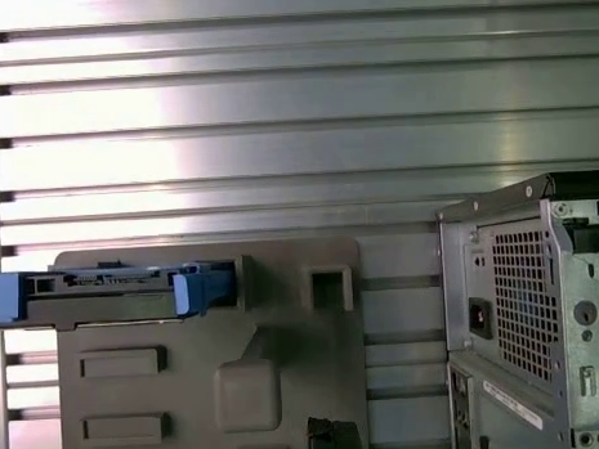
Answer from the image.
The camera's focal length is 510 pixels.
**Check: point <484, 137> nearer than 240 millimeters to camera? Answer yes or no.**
No

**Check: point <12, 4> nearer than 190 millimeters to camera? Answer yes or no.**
No

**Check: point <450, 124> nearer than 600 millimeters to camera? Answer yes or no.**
Yes

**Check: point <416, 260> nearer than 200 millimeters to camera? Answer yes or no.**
No

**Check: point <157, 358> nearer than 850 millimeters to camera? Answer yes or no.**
Yes

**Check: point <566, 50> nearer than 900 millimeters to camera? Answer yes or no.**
Yes

